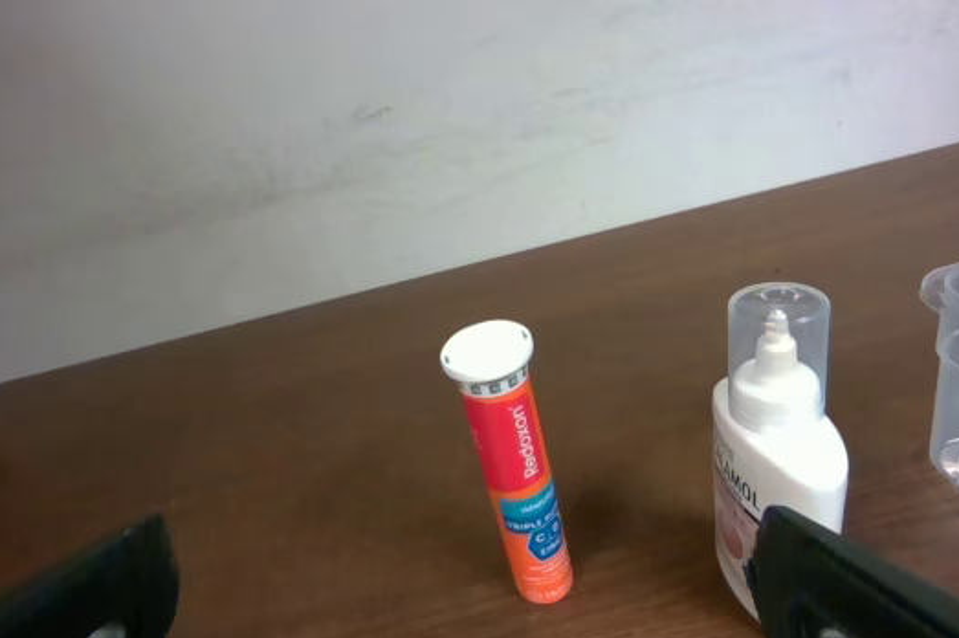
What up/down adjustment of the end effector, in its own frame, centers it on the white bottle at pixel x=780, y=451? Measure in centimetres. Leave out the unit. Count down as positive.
5.2
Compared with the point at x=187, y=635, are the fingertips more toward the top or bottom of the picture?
top
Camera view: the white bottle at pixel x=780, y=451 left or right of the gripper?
right
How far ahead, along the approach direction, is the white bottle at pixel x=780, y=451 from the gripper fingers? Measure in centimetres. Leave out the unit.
9.0
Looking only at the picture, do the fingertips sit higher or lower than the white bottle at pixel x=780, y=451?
lower
